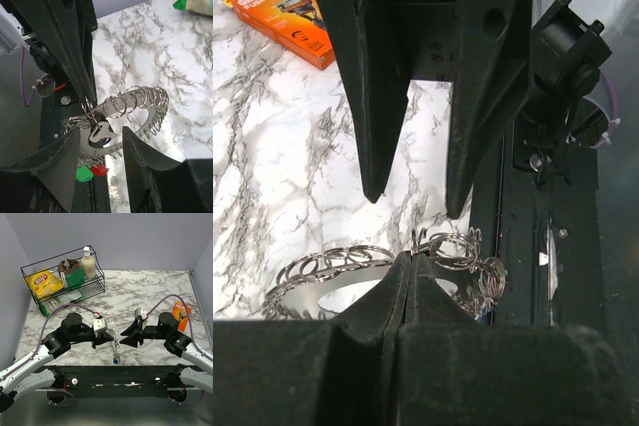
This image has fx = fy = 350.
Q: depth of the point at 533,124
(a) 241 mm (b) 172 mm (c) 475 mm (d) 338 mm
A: c
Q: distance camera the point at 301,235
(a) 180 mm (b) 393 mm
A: b
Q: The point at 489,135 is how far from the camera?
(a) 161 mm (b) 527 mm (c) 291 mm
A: a
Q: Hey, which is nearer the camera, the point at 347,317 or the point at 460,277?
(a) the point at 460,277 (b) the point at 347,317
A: b
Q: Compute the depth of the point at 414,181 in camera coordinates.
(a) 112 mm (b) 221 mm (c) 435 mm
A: c
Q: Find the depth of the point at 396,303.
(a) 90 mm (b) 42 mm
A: a
